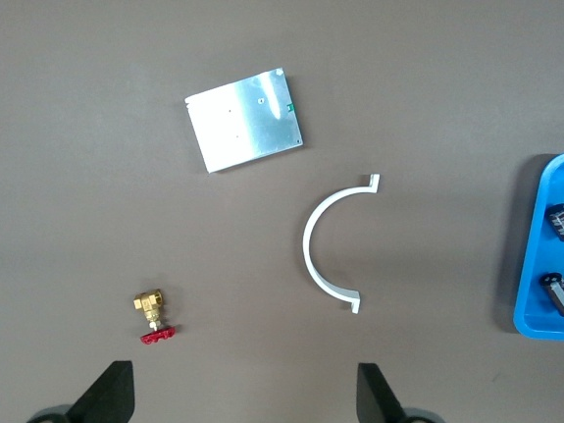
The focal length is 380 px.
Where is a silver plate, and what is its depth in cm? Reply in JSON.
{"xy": [244, 122], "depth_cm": 48.8}
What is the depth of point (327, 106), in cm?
51.7
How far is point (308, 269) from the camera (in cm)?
54.1
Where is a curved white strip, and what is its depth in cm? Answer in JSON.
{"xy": [347, 294], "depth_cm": 54.8}
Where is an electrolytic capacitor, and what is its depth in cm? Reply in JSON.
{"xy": [552, 282], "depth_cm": 53.1}
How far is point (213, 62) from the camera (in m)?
0.510
